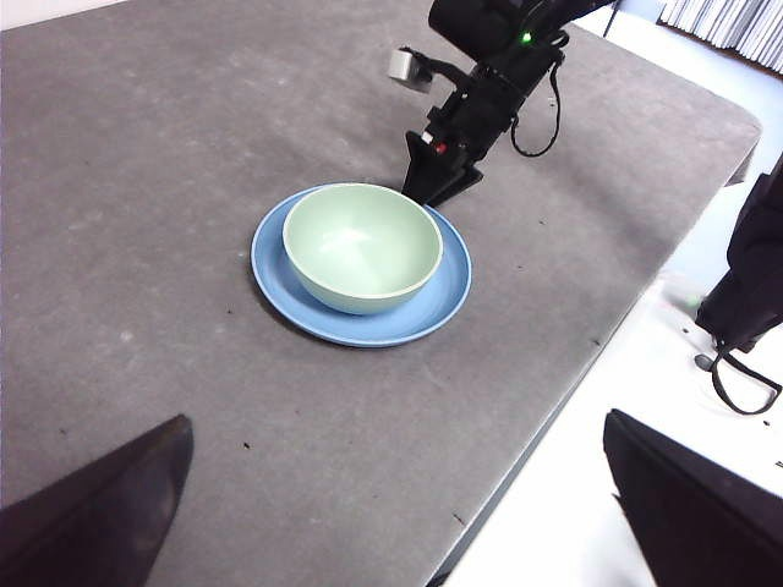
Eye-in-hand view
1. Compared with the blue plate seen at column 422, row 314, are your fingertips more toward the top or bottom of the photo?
bottom
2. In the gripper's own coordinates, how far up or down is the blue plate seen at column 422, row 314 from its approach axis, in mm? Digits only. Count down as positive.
118
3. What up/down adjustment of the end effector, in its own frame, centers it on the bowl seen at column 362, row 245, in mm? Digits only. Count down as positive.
71
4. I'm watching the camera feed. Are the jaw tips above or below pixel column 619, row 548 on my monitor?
above
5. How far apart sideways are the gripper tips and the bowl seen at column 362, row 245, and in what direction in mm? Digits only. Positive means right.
-38
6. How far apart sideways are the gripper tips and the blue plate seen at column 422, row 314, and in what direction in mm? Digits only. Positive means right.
18
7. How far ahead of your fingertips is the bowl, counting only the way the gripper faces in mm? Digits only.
408
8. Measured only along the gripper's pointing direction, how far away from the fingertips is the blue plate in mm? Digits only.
348
